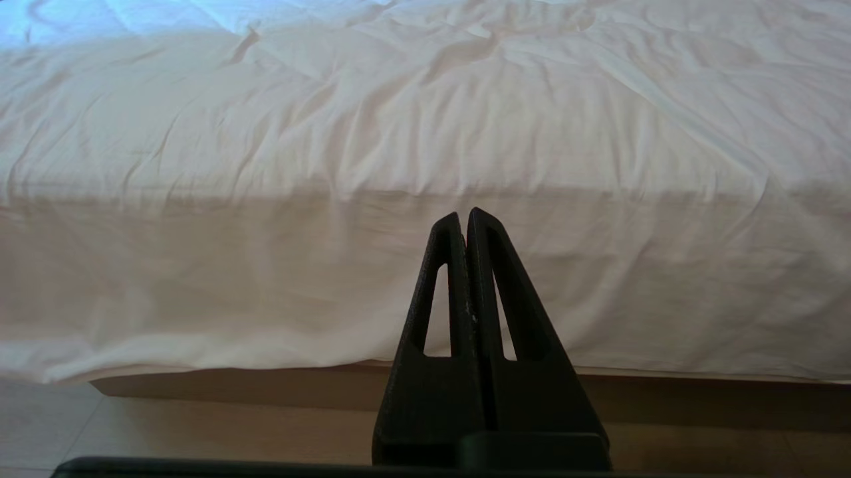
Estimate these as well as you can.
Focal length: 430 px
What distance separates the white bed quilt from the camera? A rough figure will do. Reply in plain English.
The white bed quilt lies at roughly 37 centimetres from the camera.
